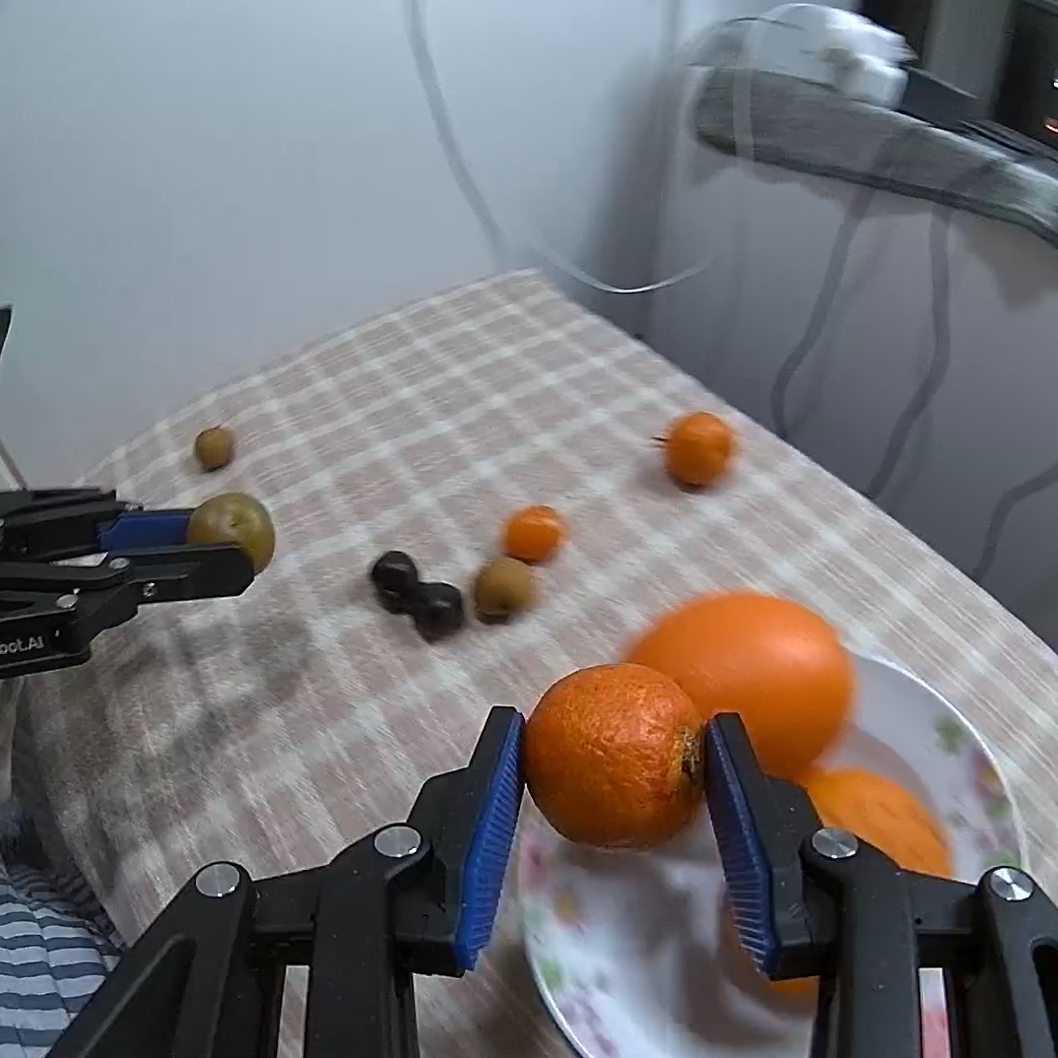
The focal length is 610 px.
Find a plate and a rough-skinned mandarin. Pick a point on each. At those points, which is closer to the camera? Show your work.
Plate: pixel (988, 770), depth ≈ 18.7 cm
Rough-skinned mandarin: pixel (614, 756), depth ≈ 10.6 cm
Compare the depths: 10.6 < 18.7
Closer: rough-skinned mandarin
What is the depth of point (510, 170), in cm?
41.8
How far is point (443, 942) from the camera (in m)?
0.064
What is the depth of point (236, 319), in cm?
35.2
